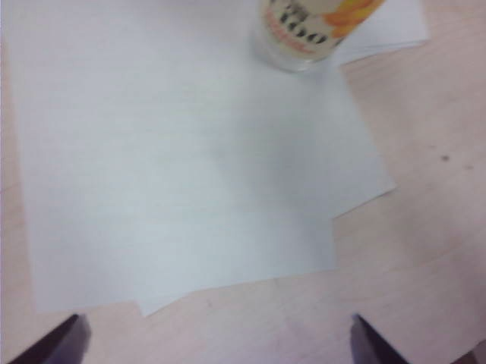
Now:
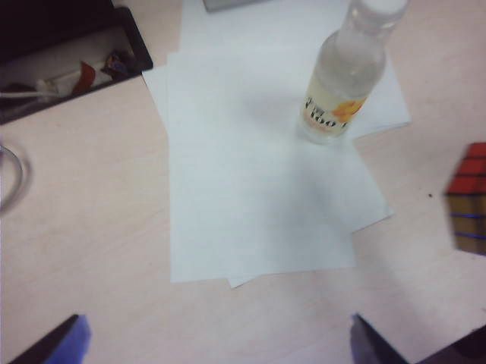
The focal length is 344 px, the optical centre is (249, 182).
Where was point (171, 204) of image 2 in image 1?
[27, 179]
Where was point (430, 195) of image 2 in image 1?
[445, 157]
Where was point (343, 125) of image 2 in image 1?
[337, 42]
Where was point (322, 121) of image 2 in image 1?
[301, 33]
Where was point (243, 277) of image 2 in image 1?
[162, 297]
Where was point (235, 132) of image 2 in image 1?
[141, 44]
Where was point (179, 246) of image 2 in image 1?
[46, 253]
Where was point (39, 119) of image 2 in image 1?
out of view
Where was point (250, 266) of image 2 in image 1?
[173, 279]
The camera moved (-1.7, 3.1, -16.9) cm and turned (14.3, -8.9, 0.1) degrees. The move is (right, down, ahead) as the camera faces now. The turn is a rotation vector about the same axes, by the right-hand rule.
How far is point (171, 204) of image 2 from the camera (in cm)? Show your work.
In image 1: (27, 179)
Lens distortion: small
Corrected for the turn = (27, 179) rotated by (-14.3, 8.9, -0.1) degrees = (92, 264)
Shift in x = 92 - 171 = -79 px
Pixels from centre = 92 - 249 = -157 px
Depth = (focal length * move right - pixels from centre * move ahead) / shift = (344 * (-1.7) - (-157) * (-16.9)) / (-79) = (-584.8 - 2653.3) / (-79) = -3238.1 / (-79) = 41.0 cm
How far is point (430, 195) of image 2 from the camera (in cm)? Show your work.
In image 1: (445, 157)
Lens distortion: small
Corrected for the turn = (445, 157) rotated by (-14.3, 8.9, -0.1) degrees = (527, 245)
Shift in x = 527 - 430 = 97 px
Pixels from centre = 527 - 249 = 278 px
Depth = (focal length * move right - pixels from centre * move ahead) / shift = (344 * (-1.7) - 278 * (-16.9)) / 97 = (-584.8 - (-4698.2)) / 97 = 4113.4 / 97 = 42.4 cm
